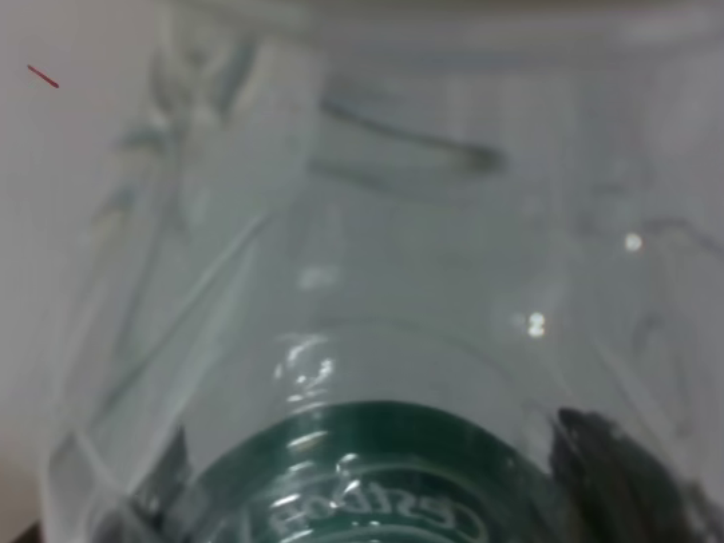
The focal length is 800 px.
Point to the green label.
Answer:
[364, 496]

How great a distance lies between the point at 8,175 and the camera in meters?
0.305

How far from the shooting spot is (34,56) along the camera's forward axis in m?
0.272

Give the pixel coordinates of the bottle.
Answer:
[376,296]

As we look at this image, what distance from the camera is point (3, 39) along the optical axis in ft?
0.891

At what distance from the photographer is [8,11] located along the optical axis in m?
0.265

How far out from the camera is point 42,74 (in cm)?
27.5

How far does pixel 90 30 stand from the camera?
259 millimetres

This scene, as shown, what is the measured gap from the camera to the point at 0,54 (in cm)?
27.5

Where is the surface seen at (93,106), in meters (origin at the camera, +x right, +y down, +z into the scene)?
(-0.091, -0.056, 0.275)

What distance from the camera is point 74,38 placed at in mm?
263
